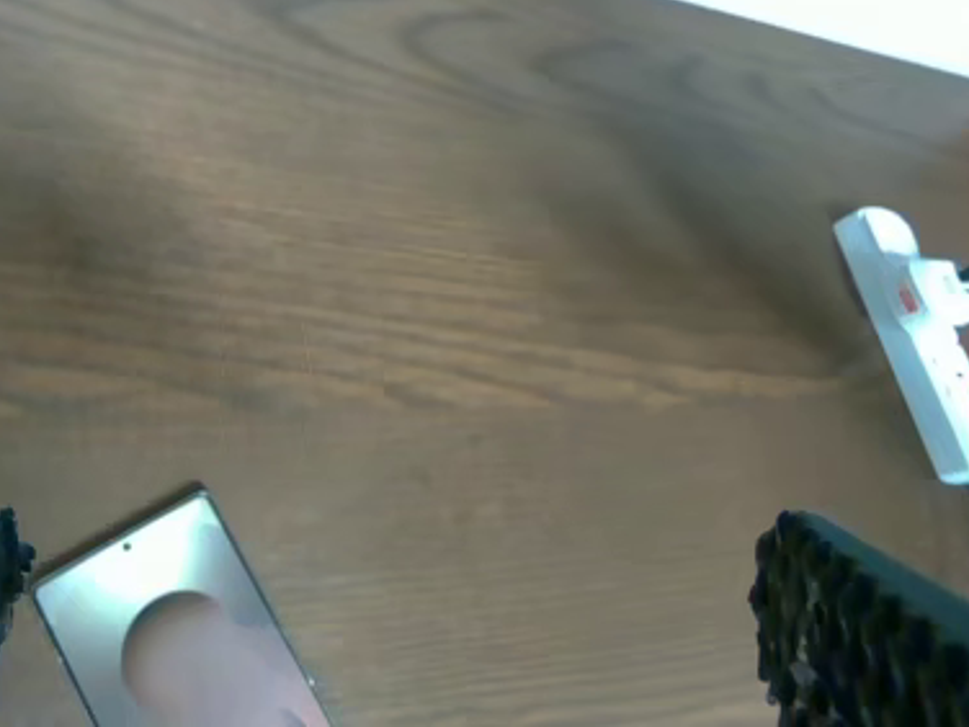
gap between jaw tips and the phone seen at 173,650? -> 266 millimeters.
